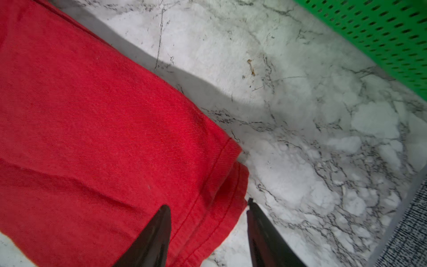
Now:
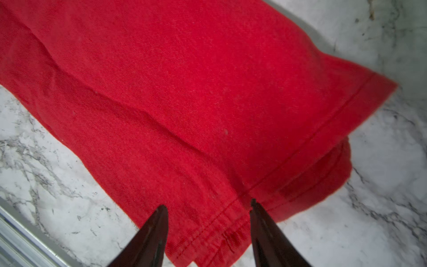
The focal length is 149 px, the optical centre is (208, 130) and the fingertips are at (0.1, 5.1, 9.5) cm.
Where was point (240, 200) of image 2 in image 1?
[173, 241]
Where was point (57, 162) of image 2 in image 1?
out of view
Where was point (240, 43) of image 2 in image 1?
[147, 112]
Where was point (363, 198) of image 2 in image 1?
[280, 214]
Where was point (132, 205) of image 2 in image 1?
out of view
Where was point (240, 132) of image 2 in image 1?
[159, 186]
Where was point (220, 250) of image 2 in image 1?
out of view
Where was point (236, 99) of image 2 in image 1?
[151, 159]
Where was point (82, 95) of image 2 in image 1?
[5, 174]
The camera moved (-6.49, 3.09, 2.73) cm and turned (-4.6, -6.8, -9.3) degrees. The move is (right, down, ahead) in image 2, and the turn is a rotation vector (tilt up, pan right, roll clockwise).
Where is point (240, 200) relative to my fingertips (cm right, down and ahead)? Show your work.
In image 1: (173, 241)
Lens distortion: small
Corrected for the turn = (173, 241) rotated by (4.6, 6.8, 9.3) degrees = (177, 216)
Parallax in x = 177 - 240 = -63 px
Pixels from centre = 177 - 208 = -31 px
Depth = (focal length × move right - pixels from centre × move ahead) / parallax = (149 × (-6.49) - (-31) × 2.73) / (-63) = (-967.01 - (-84.63)) / (-63) = -882.38 / (-63) = 14.0 cm
Right of the camera ≈ 3.0 cm
Down from the camera ≈ 6.1 cm
Offset = (right, down, depth) - fingertips = (3.0, 6.1, 14.0) - (0.1, 5.1, 9.5) = (2.9, 1.0, 4.5) cm
Between the fingers? no
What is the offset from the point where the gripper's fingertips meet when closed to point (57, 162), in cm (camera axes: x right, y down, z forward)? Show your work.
In image 1: out of view, so can't triangulate
Estimated depth ≈ 19.2 cm
Right of the camera = (x - centre x) × depth / focal length = (57 - 208) × 19.2 / 149 = -19.5 cm
Down from the camera = (y - centre y) × depth / focal length = (162 - 130) × 19.2 / 149 = 4.1 cm
Offset = (right, down, depth) - fingertips = (-19.5, 4.1, 19.2) - (0.1, 5.1, 9.5) = (-19.6, -1.0, 9.7) cm
Between the fingers? no
